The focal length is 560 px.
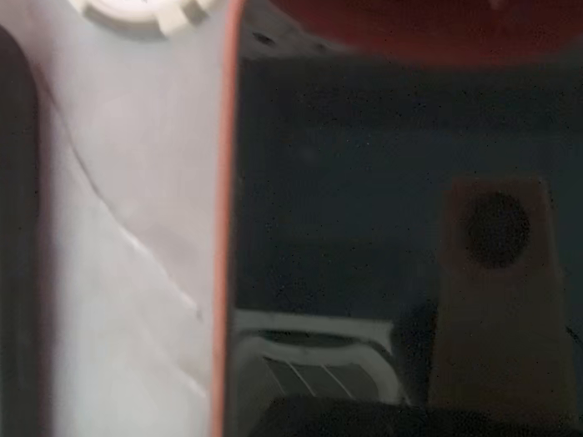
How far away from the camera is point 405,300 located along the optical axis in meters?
0.094

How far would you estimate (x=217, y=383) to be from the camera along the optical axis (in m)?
0.105

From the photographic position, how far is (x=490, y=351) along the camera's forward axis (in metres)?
0.088

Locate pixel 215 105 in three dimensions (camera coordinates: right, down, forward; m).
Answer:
(-0.013, -0.019, 0.112)

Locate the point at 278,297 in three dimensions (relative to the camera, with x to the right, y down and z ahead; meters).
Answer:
(-0.001, 0.013, 0.100)

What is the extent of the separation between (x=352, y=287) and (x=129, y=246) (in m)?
0.046

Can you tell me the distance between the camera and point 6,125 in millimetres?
116

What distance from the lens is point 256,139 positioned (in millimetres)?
102

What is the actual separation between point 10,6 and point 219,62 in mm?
44

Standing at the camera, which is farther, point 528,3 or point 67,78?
point 67,78

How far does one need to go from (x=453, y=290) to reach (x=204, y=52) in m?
0.062

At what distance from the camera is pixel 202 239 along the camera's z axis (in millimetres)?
112

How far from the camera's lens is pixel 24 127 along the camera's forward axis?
0.388ft

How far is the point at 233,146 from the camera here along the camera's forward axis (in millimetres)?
103

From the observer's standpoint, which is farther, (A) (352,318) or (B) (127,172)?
(B) (127,172)

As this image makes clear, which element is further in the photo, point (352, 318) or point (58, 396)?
point (58, 396)

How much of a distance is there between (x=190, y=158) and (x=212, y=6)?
0.026 m
